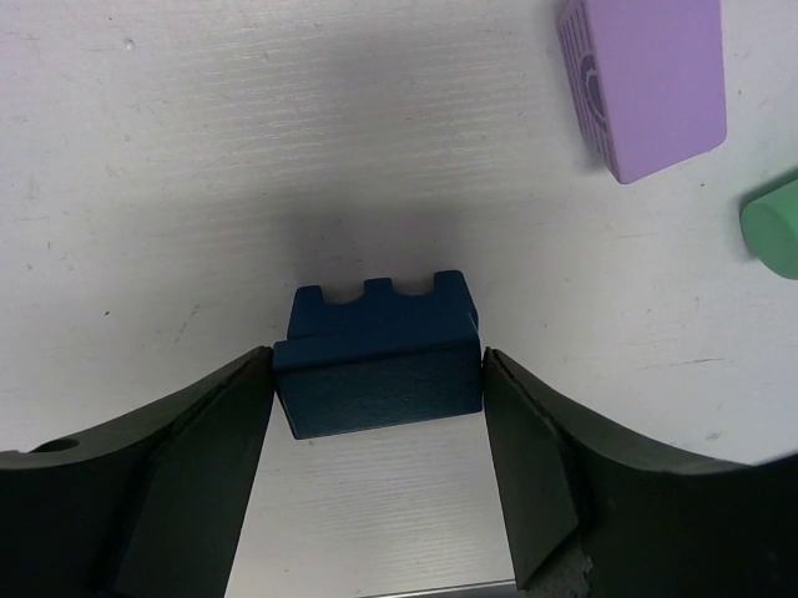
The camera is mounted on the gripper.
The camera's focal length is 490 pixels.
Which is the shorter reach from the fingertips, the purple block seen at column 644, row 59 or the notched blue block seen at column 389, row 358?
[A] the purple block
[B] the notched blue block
B
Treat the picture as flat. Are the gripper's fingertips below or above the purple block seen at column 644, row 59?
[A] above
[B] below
B
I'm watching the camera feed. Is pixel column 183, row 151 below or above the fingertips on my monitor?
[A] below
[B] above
B
